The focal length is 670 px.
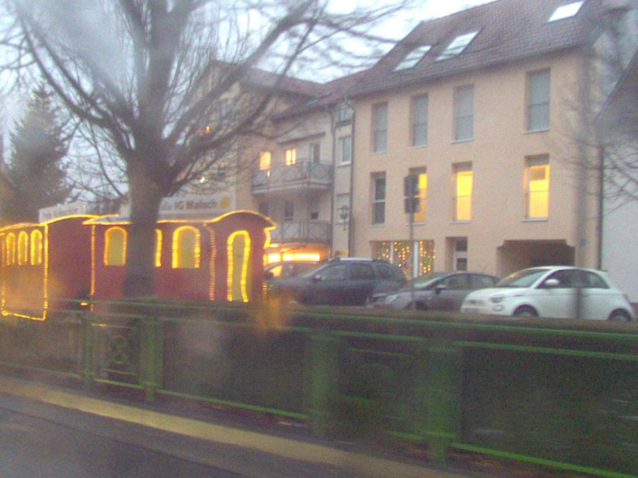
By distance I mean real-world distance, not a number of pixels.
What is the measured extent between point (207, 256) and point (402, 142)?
18.2 m

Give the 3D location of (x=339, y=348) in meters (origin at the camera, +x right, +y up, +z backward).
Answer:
(0.16, -0.84, -5.41)

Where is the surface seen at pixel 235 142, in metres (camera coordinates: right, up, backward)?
(-1.08, 1.21, -8.66)

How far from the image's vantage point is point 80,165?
1717cm

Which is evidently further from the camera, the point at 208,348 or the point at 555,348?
the point at 208,348

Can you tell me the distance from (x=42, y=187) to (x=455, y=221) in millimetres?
15318

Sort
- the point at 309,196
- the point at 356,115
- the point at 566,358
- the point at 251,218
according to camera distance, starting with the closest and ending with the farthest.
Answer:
the point at 566,358 < the point at 251,218 < the point at 356,115 < the point at 309,196

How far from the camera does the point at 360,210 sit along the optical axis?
96.4 feet

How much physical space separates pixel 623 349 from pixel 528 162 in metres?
21.5

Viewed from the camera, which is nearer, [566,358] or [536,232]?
[566,358]

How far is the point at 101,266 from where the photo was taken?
12179 millimetres

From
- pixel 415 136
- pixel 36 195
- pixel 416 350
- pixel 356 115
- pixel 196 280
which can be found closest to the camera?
pixel 416 350

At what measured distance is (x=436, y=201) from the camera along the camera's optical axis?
26.7m

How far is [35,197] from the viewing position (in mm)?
21407

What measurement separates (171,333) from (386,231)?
73.3ft

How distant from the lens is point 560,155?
2366 centimetres

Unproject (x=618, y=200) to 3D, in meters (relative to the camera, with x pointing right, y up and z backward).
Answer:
(9.43, 1.20, -22.68)

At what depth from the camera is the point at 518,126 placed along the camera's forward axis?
24.8 metres

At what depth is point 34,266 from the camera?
13.2m

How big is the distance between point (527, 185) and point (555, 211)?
1.58m

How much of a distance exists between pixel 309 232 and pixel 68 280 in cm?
1965

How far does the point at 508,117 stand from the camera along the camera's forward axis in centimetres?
2496

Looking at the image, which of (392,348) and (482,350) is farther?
(392,348)
